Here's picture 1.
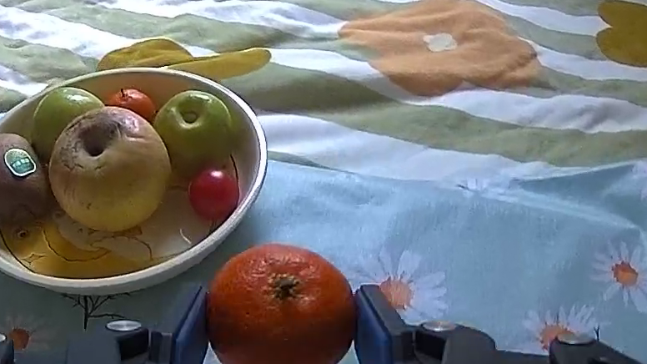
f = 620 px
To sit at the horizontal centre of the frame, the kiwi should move right.
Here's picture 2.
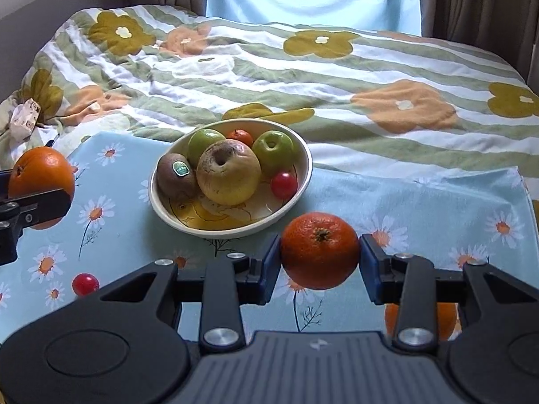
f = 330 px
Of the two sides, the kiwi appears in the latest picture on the left.
